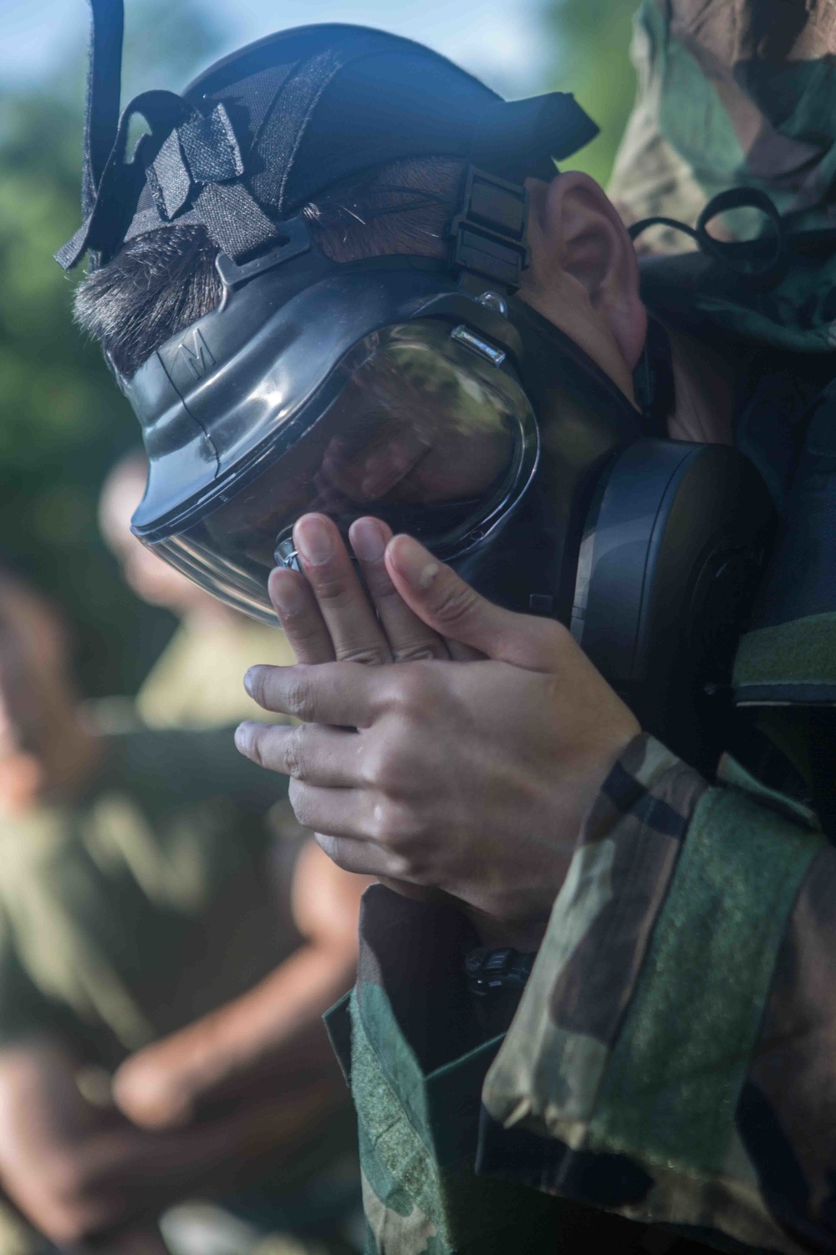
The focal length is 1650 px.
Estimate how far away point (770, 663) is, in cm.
56.6
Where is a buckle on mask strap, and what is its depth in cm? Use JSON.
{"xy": [490, 230], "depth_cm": 62.2}
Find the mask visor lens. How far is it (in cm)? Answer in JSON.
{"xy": [374, 459], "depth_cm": 59.7}
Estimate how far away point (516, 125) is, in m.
0.660
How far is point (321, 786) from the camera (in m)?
0.565
